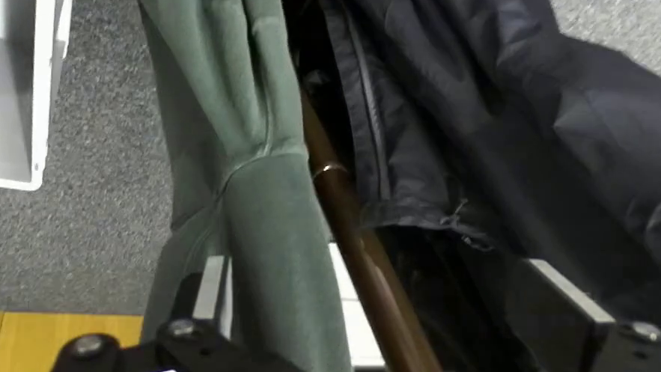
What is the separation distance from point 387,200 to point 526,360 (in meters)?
0.176

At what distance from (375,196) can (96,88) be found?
50.21 inches

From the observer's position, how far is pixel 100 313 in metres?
2.253

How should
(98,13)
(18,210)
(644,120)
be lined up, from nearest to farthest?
(644,120), (98,13), (18,210)

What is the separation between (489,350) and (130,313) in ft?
6.917

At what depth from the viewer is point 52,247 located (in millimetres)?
1925

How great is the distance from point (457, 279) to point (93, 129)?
1390 mm

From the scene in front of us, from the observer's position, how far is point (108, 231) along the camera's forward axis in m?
1.924

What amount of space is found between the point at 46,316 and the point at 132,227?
713 millimetres

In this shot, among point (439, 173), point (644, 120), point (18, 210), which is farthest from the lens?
point (18, 210)

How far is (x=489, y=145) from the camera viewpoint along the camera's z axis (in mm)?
436

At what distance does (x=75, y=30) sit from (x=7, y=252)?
986mm

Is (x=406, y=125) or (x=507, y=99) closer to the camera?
(x=507, y=99)

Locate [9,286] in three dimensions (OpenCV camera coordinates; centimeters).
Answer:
(-126.8, 39.5, 202.6)

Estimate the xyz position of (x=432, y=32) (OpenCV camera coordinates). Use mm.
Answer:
(88, -134, 497)

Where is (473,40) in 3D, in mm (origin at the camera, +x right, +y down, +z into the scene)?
(115, -119, 467)

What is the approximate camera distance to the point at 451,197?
0.471m

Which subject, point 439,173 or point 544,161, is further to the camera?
point 439,173

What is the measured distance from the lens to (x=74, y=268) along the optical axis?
6.647 feet

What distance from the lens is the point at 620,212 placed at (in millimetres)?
333

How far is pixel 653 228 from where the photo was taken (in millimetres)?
316

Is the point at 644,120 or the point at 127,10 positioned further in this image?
the point at 127,10

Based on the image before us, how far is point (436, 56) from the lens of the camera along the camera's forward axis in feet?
1.591
